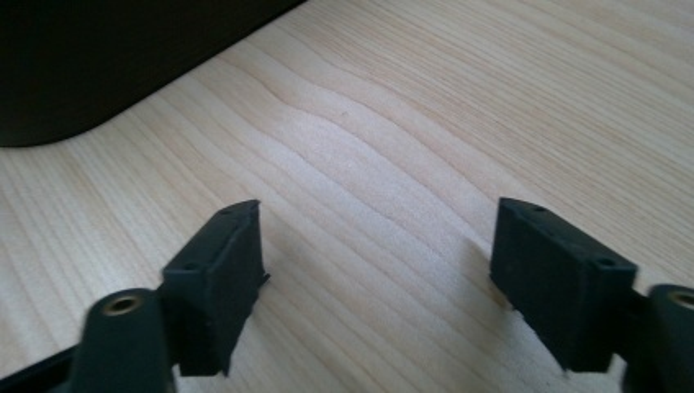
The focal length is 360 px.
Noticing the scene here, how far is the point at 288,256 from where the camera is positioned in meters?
0.106

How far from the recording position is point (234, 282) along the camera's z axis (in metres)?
0.070

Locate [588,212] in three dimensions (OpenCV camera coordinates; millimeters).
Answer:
(78, 5, 113)

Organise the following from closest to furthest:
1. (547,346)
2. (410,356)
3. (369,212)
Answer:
(547,346) → (410,356) → (369,212)

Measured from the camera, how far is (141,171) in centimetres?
12.2

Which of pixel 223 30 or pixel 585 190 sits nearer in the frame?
pixel 585 190

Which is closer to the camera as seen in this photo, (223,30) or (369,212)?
(369,212)

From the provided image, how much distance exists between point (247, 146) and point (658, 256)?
135mm

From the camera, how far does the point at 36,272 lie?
0.342 feet

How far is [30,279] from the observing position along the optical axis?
103mm

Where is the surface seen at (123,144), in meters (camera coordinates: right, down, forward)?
(-0.080, -0.018, 0.127)

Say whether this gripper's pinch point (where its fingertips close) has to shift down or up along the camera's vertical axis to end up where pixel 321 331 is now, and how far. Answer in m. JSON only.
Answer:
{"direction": "down", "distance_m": 0.030}

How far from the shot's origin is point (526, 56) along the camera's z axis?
14.8 centimetres

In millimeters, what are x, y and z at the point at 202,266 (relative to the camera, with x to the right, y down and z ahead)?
(-24, 12, 60)

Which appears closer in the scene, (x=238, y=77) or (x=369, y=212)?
(x=369, y=212)

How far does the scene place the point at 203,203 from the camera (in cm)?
11.6

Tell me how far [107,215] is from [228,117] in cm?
5.2

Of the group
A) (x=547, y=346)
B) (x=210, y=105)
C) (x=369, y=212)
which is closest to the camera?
(x=547, y=346)

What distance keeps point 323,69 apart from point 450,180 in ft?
0.226

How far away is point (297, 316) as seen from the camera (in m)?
0.098

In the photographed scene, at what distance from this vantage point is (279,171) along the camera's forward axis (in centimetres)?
12.1

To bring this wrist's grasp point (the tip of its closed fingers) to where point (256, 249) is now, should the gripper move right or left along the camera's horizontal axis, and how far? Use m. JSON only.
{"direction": "left", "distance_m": 0.030}

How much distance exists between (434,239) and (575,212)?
4.7 cm

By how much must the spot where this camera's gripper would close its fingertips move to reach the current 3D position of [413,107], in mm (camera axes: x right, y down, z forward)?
(16, -40, 22)

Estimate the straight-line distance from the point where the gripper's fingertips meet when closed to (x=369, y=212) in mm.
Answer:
2

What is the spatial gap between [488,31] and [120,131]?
0.511 feet

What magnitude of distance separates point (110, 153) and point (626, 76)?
200 mm
